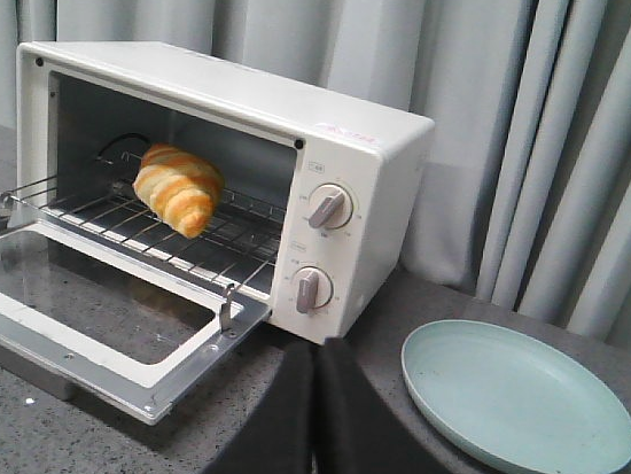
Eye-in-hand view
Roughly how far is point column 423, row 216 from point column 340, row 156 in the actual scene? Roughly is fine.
34 centimeters.
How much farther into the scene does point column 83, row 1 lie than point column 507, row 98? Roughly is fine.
13 centimeters.
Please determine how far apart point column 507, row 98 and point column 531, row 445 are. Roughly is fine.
39 centimeters.
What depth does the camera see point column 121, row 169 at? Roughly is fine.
66 centimeters.
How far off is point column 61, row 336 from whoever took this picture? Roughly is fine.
42 centimeters.
